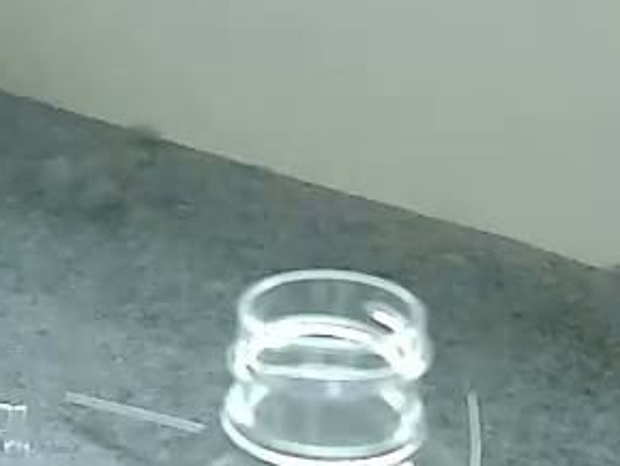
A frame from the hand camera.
(1) Depth estimate for the spot at (207, 282), please. Answer in m. Number only.
Solution: 0.396
(2) Next: the spot at (357, 400) or the spot at (155, 183), which is closer to the camera?
Solution: spot at (357, 400)
(3) Along the viewing direction, how far away is the spot at (344, 449)? Answer in m. Number only.
Solution: 0.086
(4) is the spot at (290, 424) more distant from the lens than the spot at (535, 383)
Yes or no?
Solution: no
(5) How far is the spot at (43, 153) from me, looking through this camera? Answer in m. Number only.
Solution: 0.480
(6) Measure how far the spot at (357, 400) and the spot at (43, 153) are from each other. Answer in m. Number only.
Solution: 0.419
(7) Between the spot at (290, 424) and the spot at (155, 183), what's the distance? Answer in m. Number only.
Solution: 0.390
